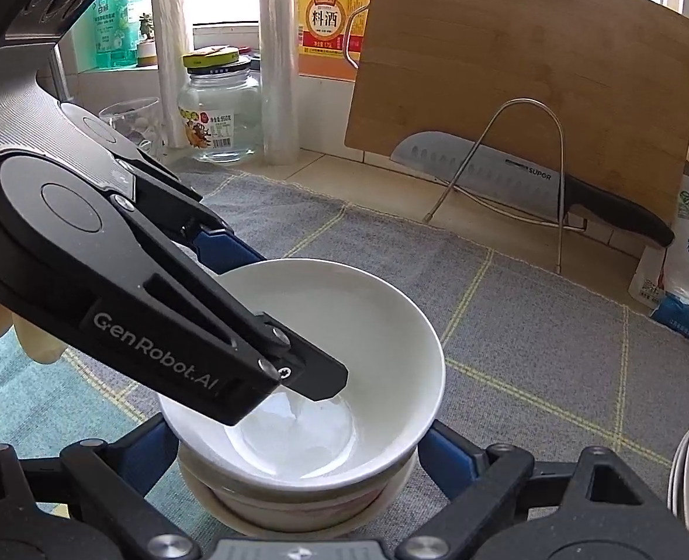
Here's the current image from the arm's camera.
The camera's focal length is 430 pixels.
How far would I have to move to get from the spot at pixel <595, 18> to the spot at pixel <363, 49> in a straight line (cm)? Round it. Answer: 25 cm
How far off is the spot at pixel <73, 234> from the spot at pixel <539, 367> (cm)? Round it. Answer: 31 cm
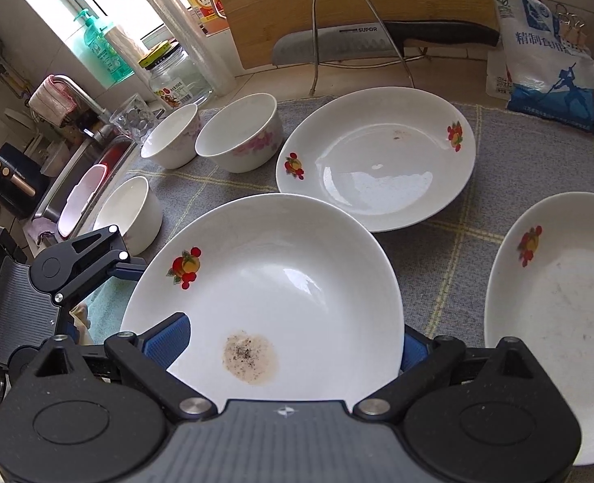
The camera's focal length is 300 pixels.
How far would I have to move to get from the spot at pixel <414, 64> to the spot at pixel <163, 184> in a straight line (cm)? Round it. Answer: 41 cm
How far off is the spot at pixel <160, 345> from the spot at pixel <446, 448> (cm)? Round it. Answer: 10 cm
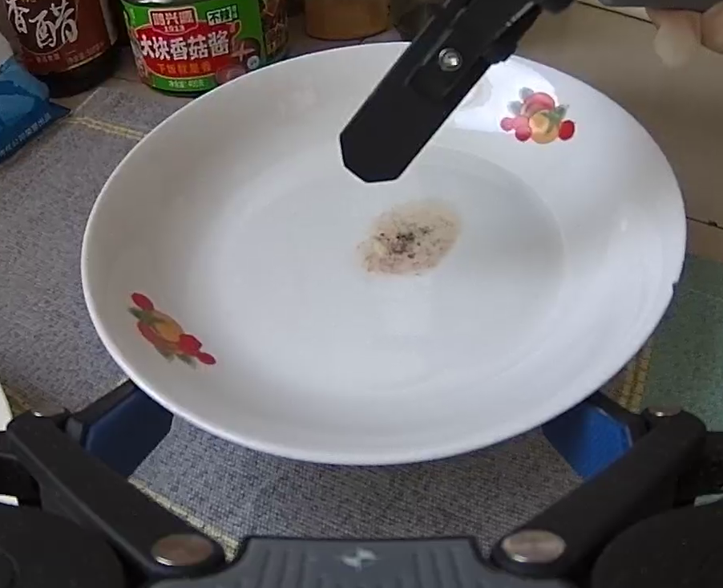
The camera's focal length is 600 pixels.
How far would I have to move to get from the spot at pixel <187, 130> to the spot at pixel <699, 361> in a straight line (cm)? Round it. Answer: 20 cm
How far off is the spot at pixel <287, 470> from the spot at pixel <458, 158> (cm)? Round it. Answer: 12 cm
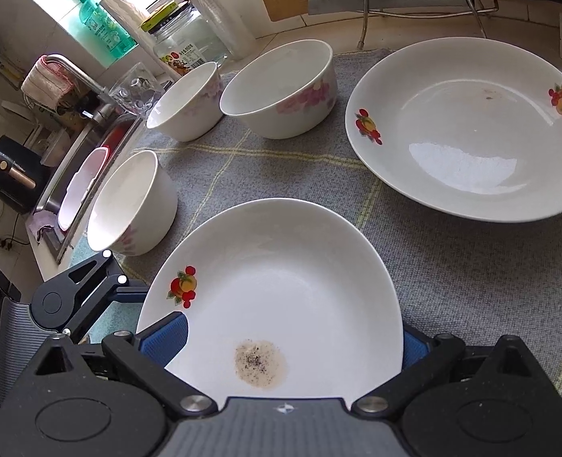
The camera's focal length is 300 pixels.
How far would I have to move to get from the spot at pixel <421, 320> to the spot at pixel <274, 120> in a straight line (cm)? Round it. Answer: 18 cm
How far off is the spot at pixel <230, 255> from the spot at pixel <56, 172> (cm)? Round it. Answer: 108 cm
